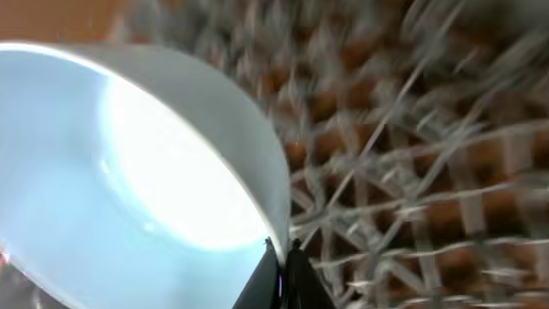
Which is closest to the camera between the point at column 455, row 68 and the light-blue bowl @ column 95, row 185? That would be the light-blue bowl @ column 95, row 185.
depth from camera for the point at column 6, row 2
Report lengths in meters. Depth: 0.329 m.
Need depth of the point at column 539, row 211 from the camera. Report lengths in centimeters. About 20.3 cm.
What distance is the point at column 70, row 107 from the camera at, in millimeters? I'd estimate 126 mm.
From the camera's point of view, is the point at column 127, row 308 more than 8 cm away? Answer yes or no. yes
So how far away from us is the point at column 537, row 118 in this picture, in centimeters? The depth is 20.6 cm.
